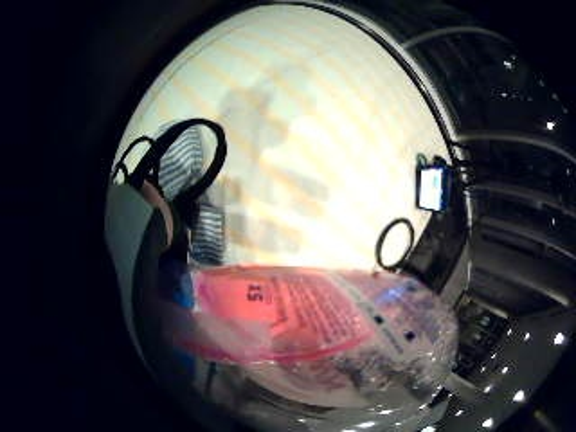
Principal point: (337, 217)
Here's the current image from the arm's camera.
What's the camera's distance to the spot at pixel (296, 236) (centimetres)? 26.2 centimetres
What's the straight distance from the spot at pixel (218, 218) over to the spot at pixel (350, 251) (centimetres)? 26.9 centimetres
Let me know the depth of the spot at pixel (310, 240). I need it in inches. 10.9 inches
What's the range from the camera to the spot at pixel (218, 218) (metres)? 0.194 metres
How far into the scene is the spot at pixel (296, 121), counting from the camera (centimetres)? 21.5 centimetres
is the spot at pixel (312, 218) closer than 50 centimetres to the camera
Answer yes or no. Yes
